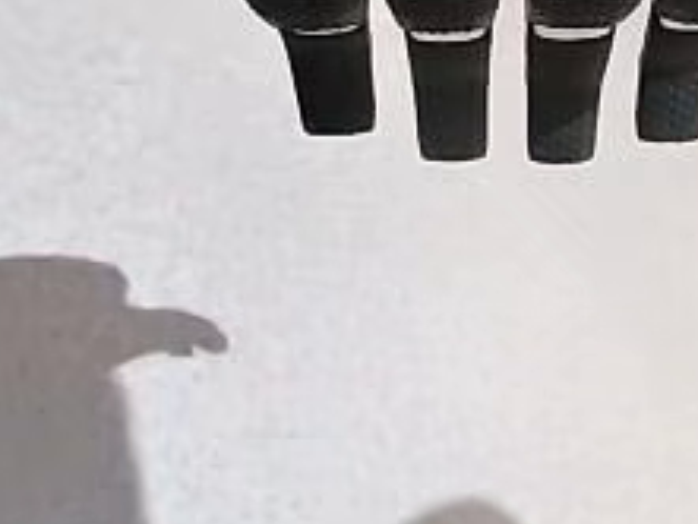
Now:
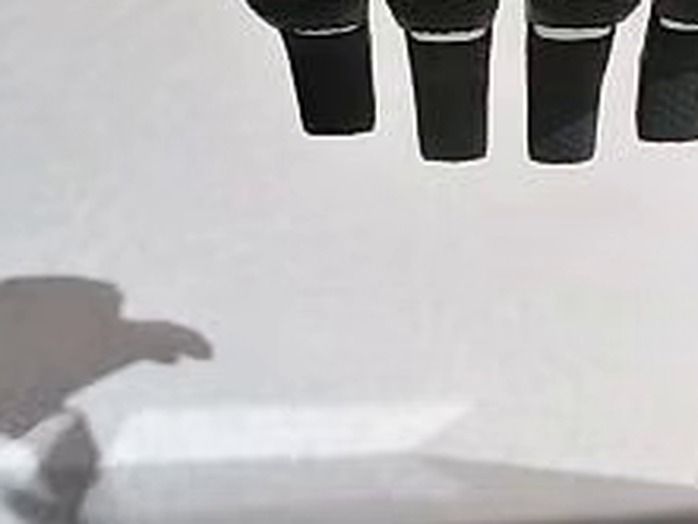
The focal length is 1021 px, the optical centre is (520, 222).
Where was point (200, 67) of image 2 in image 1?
[437, 217]
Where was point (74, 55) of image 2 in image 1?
[331, 162]
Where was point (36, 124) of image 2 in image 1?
[272, 214]
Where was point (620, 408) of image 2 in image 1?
out of view
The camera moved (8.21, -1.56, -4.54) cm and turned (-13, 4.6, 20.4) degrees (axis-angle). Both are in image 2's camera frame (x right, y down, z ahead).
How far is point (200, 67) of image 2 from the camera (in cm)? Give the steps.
In image 1: (437, 217)
Lens distortion: small
Corrected for the turn = (437, 217) rotated by (13, -4.6, -20.4) degrees = (314, 30)
Shift in x = 314 − 200 = 114 px
Pixels from centre = 314 − 520 = -206 px
Depth = (focal length × move right − pixels from centre × move ahead) / shift = (1021 × 8.21 − (-206) × (-4.54)) / 114 = (8382.41 − 935.24) / 114 = 7447.17 / 114 = 65.3 cm
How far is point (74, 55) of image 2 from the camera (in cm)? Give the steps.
In image 1: (331, 162)
Lens distortion: small
Corrected for the turn = (331, 162) rotated by (13, -4.6, -20.4) degrees = (187, 14)
Shift in x = 187 − 74 = 113 px
Pixels from centre = 187 − 520 = -333 px
Depth = (focal length × move right − pixels from centre × move ahead) / shift = (1021 × 8.21 − (-333) × (-4.54)) / 113 = (8382.41 − 1511.82) / 113 = 6870.59 / 113 = 60.8 cm
